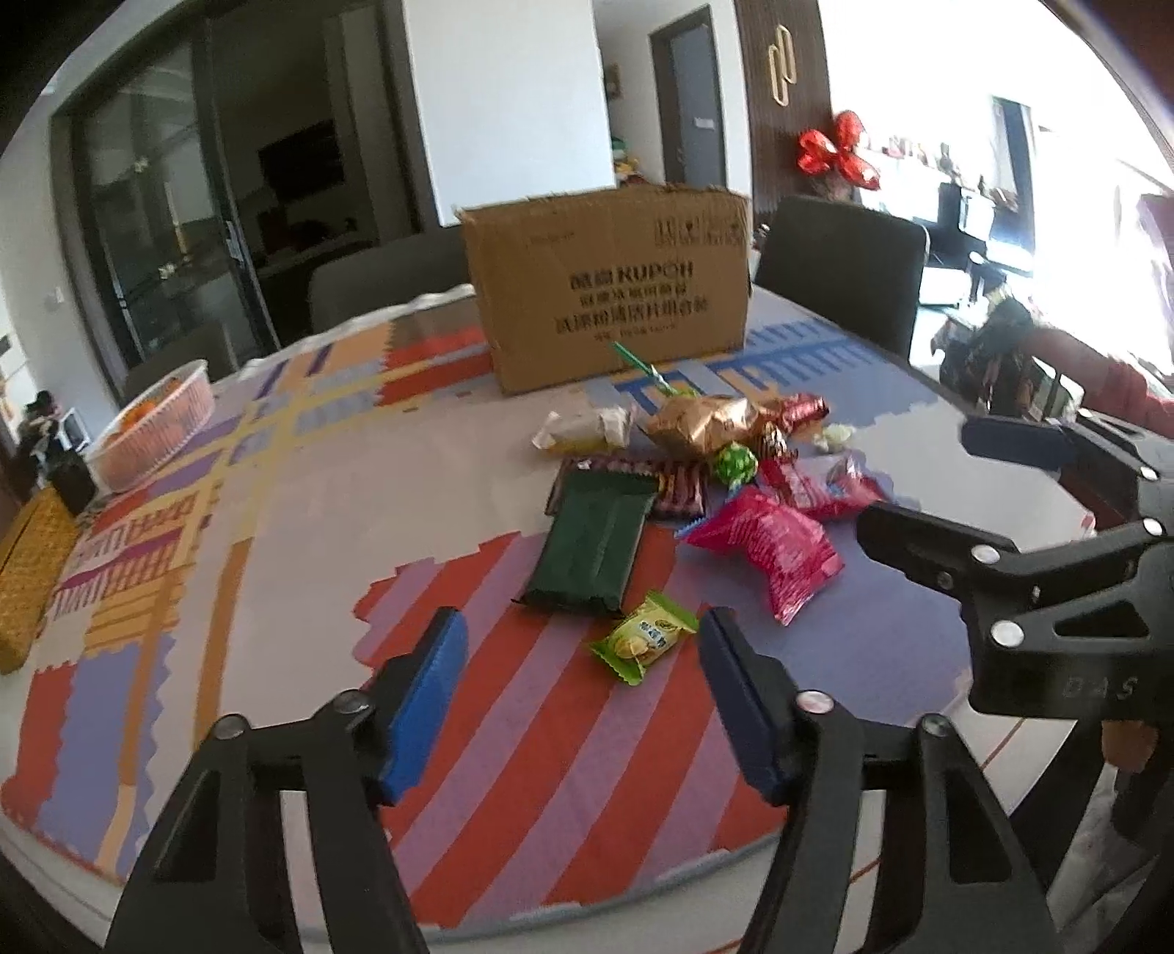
Question: How much jaw opening does the dark green packet at <588, 551> require? Report lengths in millimetres. Format: JSON
Answer: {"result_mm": 45}

Question: I need the actual distance from the dark green packet at <588, 551> to the small yellow-green packet at <654, 627>, not the on-screen one. Report lengths in millimetres. Format: JSON
Answer: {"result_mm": 54}

Question: The dark green packet at <588, 551> and the small yellow-green packet at <654, 627>: which is further from the camera? Format: JSON
Answer: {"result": "dark green packet"}

